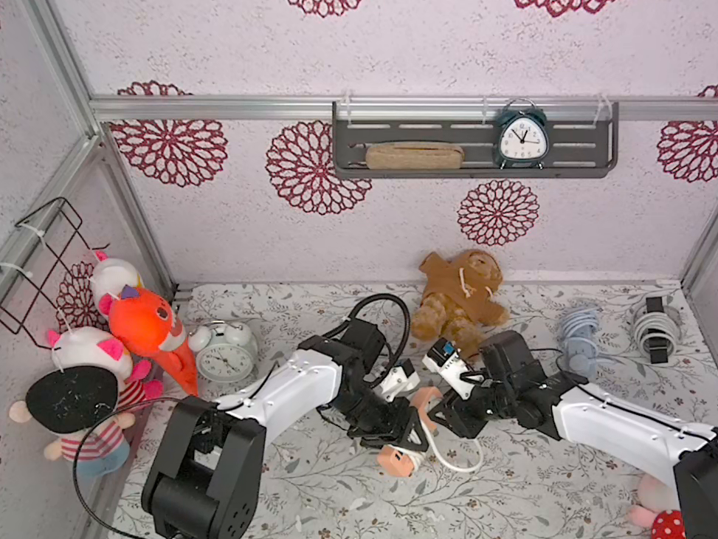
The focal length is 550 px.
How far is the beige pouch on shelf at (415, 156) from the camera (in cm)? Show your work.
True size ≈ 16.4 cm
Opposite edges: (365, 156), (465, 156)
Apparent size = 465 − 365 = 100 px
Distance = focal length × true size ÷ apparent size = 550 × 16.4 ÷ 100 = 90.2 cm
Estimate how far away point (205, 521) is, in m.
0.503
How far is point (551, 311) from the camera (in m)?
1.197
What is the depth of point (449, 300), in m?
1.095
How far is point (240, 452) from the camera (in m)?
0.504
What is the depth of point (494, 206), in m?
1.141
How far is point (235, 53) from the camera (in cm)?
88.9
